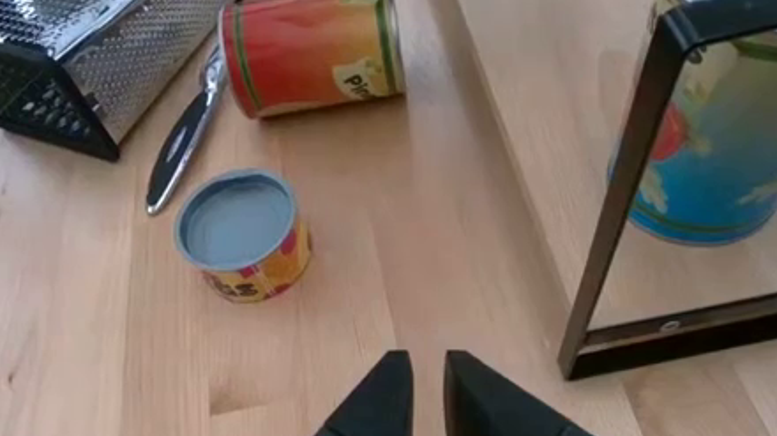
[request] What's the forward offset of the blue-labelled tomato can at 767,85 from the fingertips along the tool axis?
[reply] Close to 6.9 cm.
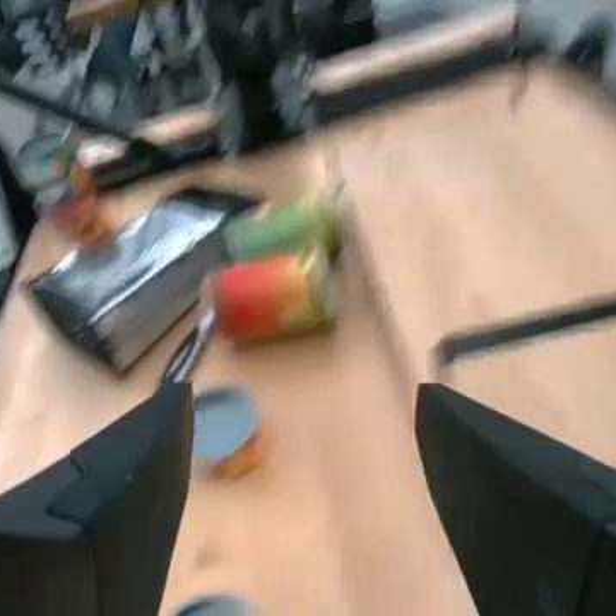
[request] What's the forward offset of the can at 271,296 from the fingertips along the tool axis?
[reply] Close to 33.0 cm.
